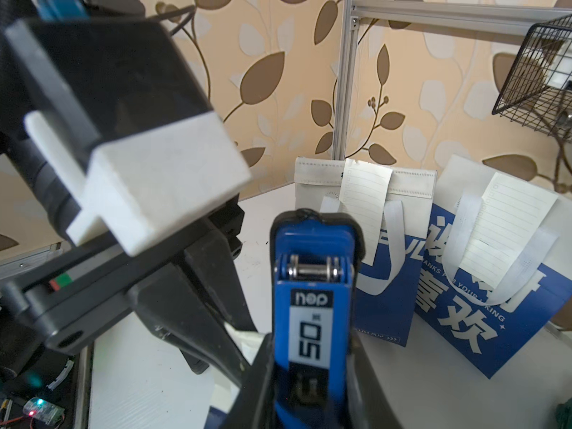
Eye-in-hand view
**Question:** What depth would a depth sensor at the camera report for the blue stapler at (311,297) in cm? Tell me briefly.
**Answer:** Approximately 6 cm.

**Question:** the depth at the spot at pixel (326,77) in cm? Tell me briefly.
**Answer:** Around 70 cm.

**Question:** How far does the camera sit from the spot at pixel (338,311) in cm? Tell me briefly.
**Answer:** 6 cm or so.

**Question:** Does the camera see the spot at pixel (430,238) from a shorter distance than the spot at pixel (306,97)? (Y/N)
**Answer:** Y

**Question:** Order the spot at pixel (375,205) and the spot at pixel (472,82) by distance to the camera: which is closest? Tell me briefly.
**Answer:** The closer one is the spot at pixel (375,205).

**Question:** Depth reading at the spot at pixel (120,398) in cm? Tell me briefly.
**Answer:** It's roughly 39 cm from the lens.

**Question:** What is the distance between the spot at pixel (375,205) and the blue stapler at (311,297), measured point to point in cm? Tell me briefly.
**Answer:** The distance is about 30 cm.

